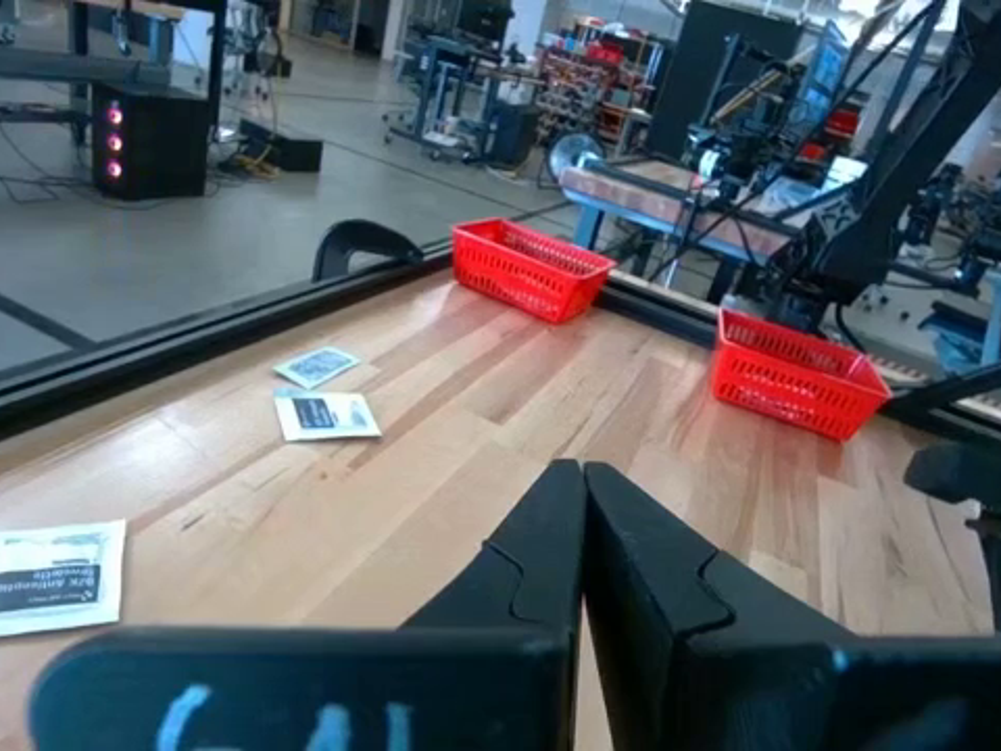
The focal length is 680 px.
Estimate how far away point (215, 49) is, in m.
3.462
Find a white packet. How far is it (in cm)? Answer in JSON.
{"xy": [44, 576], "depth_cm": 26.8}
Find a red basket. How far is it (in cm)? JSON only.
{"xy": [789, 376], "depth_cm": 58.2}
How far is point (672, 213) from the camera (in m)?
1.599
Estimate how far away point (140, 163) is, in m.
3.240
